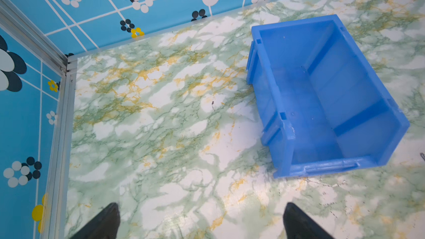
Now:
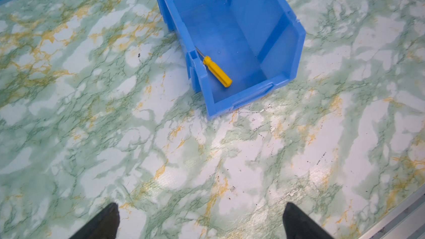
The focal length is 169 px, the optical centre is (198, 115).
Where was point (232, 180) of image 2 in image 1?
out of view
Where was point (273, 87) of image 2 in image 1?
[357, 167]
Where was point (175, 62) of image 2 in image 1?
[245, 115]
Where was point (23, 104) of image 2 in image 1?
[112, 124]
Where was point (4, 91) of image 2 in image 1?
[101, 110]
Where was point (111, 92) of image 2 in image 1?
[183, 130]
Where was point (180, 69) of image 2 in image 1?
[249, 123]
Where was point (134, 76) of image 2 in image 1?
[205, 120]
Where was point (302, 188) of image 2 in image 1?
out of view
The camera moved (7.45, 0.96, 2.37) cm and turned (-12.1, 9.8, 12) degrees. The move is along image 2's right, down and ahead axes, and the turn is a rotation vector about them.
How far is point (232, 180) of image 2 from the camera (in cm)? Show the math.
In image 1: out of view, so can't triangulate
Depth ≈ 28.8 cm
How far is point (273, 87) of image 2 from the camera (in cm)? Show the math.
In image 1: (357, 167)
Lens distortion: small
Without the rotation = (357, 167) rotated by (12.1, -9.8, -12) degrees = (310, 100)
Disparity in x = 310 - 273 = 37 px
Pixels from centre = 310 - 198 = 112 px
Depth = (focal length * move right - pixels from centre * move ahead) / disparity = (169 * 7.45 - 112 * 2.37) / 37 = (1259.05 - 265.44) / 37 = 993.61 / 37 = 26.9 cm
